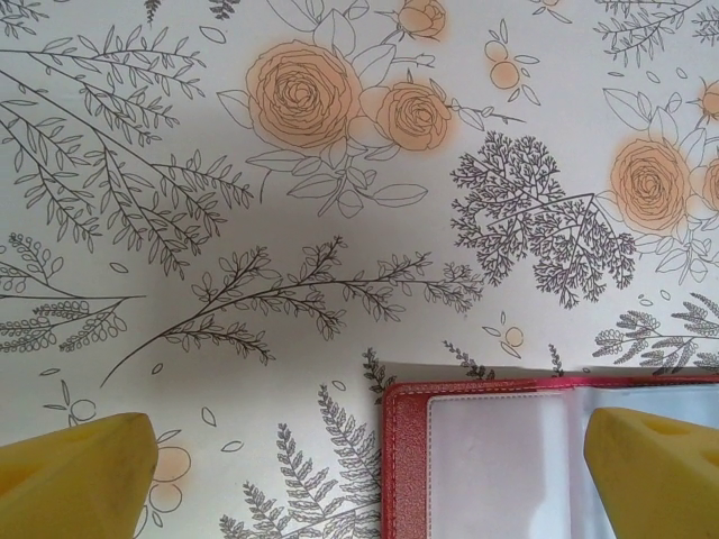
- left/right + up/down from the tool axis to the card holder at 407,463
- Shift 13 mm right and 53 mm down.
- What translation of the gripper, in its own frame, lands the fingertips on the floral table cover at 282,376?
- Go 29 mm left, 23 mm down and 46 mm forward.
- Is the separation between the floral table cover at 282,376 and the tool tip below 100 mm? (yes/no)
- yes
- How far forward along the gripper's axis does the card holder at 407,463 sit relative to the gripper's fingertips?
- It's 36 mm.
